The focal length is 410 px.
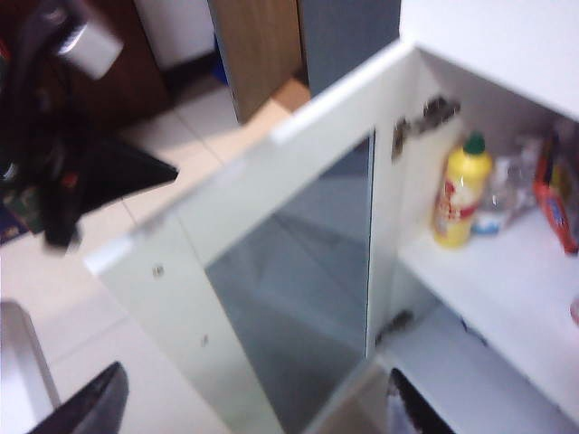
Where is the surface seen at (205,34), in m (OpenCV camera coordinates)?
(-0.440, -0.895, 2.045)

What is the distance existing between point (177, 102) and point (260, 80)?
483 millimetres

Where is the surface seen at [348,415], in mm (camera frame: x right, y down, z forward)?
(133, 494, 1021)

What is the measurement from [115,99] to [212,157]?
20.70 inches

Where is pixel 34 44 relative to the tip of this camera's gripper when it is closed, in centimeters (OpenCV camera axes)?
(-12.1, -12.3, 11.0)

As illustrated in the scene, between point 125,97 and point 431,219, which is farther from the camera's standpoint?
point 125,97

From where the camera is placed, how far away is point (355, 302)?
0.727 metres

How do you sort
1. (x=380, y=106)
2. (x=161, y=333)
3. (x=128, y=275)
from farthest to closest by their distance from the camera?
1. (x=380, y=106)
2. (x=161, y=333)
3. (x=128, y=275)

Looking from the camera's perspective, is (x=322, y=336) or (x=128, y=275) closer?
(x=128, y=275)

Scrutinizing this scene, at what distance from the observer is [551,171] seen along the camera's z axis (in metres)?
0.658

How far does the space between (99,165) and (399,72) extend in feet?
1.034

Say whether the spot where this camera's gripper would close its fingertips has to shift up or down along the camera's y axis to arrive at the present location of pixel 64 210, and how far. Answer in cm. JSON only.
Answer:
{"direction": "up", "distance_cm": 4.0}

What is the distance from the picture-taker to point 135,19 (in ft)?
5.585

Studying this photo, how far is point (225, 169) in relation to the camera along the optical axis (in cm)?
33.5

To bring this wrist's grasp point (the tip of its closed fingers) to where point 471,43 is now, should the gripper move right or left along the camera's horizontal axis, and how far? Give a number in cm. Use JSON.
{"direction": "right", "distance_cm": 17.0}

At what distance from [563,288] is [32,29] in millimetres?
751

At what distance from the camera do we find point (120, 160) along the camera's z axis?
28.1cm

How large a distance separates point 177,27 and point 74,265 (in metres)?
1.180

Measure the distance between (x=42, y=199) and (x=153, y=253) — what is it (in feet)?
0.299

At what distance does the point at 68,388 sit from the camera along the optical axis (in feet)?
3.793

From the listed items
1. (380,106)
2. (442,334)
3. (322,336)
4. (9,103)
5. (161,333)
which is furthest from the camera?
(442,334)

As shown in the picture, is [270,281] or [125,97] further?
[125,97]

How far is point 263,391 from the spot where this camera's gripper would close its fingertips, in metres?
0.578

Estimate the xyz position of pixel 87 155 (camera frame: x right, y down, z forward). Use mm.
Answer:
(-124, -36, 247)

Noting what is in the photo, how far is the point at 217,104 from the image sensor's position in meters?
2.022

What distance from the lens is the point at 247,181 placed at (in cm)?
34.9

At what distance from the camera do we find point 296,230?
17.80 inches
